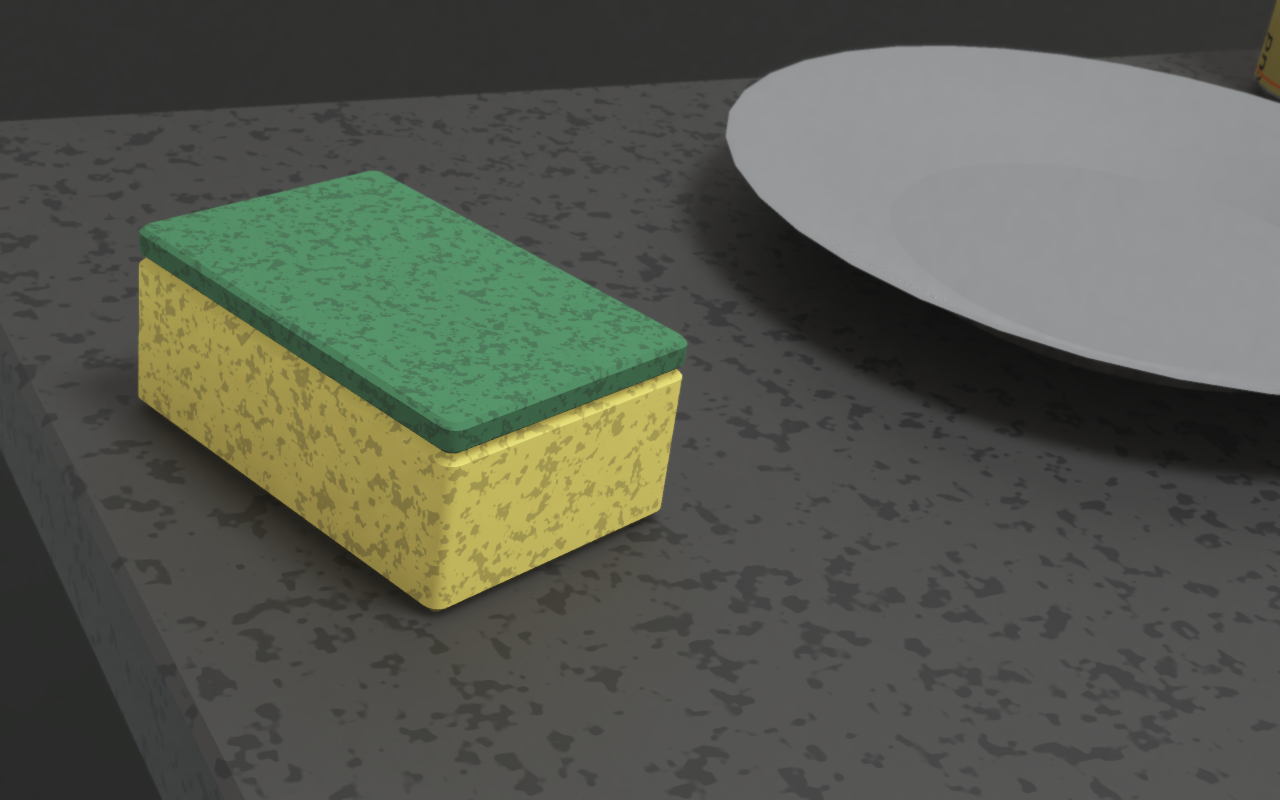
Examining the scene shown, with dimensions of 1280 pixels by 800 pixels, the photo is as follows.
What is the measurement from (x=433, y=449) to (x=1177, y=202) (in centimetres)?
30.9

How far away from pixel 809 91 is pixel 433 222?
19.4 centimetres

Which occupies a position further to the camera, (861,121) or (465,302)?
(861,121)

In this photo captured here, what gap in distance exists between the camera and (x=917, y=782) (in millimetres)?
305

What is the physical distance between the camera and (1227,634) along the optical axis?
1.168ft

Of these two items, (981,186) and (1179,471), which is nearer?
(1179,471)

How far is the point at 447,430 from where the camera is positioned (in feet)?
1.01

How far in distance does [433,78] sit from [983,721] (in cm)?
60.8

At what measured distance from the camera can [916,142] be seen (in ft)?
1.80

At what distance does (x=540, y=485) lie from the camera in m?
0.33

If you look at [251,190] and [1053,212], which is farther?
[1053,212]

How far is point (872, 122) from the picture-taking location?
54.6 centimetres

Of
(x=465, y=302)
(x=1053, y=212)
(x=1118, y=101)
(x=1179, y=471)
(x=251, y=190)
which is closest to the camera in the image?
(x=465, y=302)

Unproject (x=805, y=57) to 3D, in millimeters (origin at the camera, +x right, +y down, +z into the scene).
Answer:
(86, -178, 973)

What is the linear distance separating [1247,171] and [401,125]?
0.25 m

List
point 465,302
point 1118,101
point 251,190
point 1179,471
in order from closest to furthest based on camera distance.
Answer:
point 465,302 → point 1179,471 → point 251,190 → point 1118,101

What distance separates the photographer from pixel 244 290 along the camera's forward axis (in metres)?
0.34

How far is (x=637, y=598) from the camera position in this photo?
0.34 metres

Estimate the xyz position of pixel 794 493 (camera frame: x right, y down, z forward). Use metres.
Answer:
(0.031, 0.019, 0.380)

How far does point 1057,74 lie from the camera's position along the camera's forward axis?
58.6 cm

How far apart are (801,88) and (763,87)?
1.7 centimetres

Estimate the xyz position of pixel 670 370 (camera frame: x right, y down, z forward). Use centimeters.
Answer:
(0.6, -0.5, 34.6)

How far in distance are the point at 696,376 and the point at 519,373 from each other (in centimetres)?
9.9
